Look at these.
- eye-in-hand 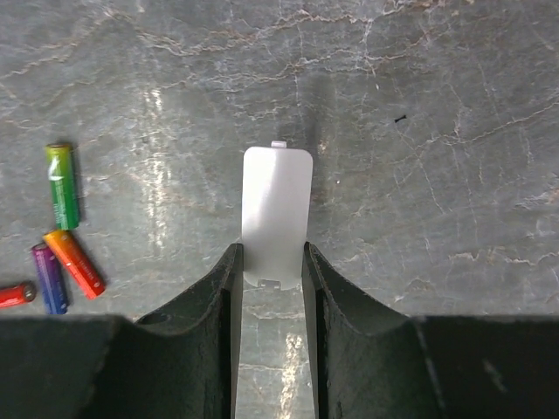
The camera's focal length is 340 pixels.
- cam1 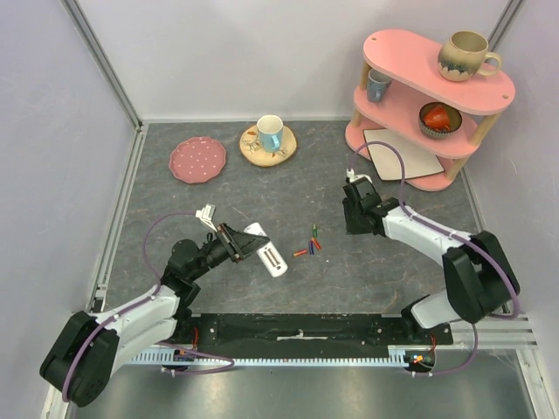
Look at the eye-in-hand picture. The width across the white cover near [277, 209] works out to 2.8 cm.
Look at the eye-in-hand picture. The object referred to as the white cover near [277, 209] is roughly 6.1 cm long.
